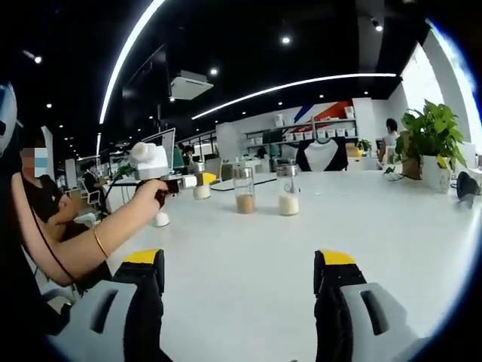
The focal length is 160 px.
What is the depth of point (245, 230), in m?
0.33
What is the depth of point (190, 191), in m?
0.86
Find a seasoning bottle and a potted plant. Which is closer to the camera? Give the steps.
Seasoning bottle: at (243, 180), depth ≈ 41.7 cm
Potted plant: at (364, 145), depth ≈ 223.1 cm
Depths: 41.7 < 223.1
Closer to the camera: seasoning bottle
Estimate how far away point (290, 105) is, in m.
4.79
